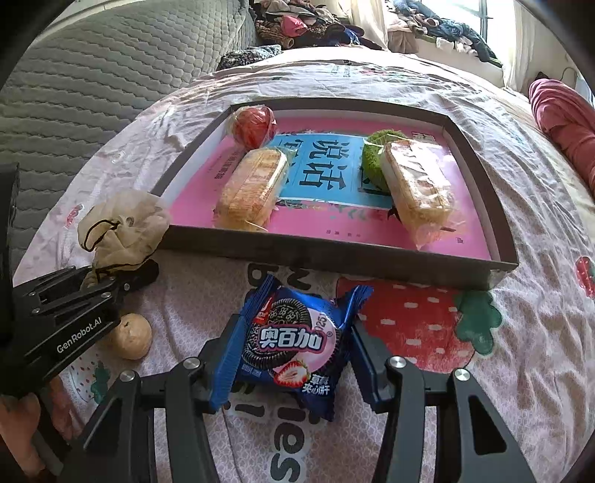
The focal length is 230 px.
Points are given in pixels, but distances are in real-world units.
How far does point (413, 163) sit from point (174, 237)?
7.19 inches

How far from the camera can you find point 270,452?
3.49 inches

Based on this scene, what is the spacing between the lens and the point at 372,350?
8.1 centimetres

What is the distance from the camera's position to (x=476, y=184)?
0.156 metres

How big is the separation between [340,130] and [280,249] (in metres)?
0.187

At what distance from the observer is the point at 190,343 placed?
0.426 ft

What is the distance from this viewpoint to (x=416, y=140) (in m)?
0.216

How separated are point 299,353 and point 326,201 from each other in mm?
123

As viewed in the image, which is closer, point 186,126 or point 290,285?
point 290,285

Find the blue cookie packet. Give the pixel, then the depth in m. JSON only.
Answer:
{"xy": [290, 342], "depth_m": 0.102}

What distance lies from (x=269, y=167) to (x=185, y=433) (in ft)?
0.574

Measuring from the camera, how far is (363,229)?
160 mm

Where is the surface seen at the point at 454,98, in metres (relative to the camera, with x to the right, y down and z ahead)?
(0.328, -0.334, 0.293)

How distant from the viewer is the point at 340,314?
4.20 inches

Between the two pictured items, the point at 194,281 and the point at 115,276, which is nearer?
the point at 115,276

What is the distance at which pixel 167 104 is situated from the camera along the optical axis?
1.421 feet

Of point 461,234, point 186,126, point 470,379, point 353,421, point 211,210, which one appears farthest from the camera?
point 186,126

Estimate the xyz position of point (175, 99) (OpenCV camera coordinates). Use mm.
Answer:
(-329, -438, 445)
